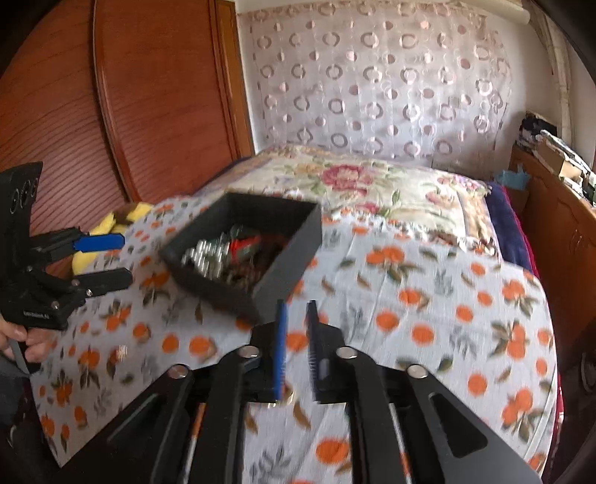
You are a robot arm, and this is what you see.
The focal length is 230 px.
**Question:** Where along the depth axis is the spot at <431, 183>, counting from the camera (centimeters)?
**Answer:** 93.2 cm

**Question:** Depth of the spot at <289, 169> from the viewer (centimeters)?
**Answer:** 113.3 cm

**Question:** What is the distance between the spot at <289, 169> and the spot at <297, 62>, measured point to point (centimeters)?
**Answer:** 127.2 cm

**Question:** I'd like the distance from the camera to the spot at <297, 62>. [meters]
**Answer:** 1.498 m

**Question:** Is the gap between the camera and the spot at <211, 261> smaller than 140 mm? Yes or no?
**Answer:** no

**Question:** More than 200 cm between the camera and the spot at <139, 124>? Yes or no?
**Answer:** no

